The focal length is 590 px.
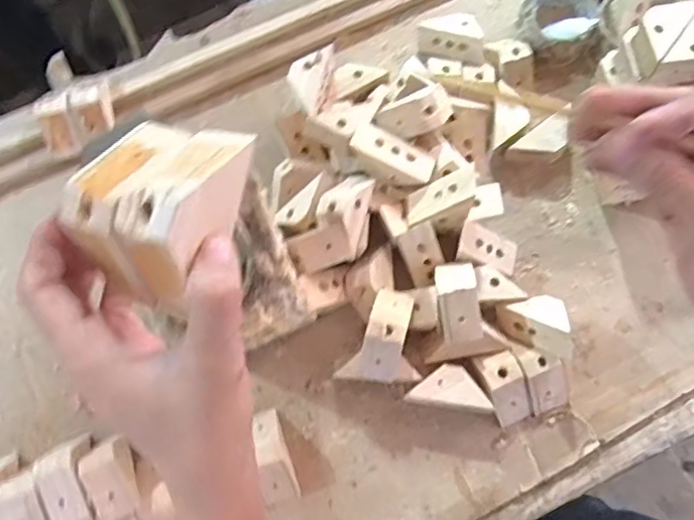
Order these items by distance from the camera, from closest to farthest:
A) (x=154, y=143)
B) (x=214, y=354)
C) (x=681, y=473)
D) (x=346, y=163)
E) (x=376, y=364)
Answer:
1. (x=214, y=354)
2. (x=154, y=143)
3. (x=376, y=364)
4. (x=346, y=163)
5. (x=681, y=473)

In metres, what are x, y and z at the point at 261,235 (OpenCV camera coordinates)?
(-0.070, -0.020, 0.484)

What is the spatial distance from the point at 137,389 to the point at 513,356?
0.400 metres

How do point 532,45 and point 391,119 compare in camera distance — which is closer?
point 391,119

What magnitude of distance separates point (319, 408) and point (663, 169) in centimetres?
41.7

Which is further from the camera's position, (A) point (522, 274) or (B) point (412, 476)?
(A) point (522, 274)

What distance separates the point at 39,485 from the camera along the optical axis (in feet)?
1.715

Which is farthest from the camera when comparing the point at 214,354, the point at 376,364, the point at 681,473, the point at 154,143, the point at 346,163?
the point at 681,473

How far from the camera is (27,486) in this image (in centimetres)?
52.4

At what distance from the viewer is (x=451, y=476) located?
0.559 meters

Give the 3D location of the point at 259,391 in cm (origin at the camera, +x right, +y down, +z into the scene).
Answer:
(-8.8, 13.3, 59.7)

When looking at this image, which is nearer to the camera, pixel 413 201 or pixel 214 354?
pixel 214 354

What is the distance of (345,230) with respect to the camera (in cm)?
56.5

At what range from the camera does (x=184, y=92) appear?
702 mm

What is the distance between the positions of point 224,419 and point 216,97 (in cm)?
53.2

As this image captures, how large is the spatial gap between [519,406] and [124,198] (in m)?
0.440

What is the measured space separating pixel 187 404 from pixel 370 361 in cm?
31.8

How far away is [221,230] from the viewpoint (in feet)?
0.816

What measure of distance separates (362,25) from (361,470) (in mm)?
515

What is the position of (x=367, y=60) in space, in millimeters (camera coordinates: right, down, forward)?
(25, -237, 698)

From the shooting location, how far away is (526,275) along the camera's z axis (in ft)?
2.024

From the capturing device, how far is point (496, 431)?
57.0 cm

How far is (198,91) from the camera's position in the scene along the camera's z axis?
2.307 ft
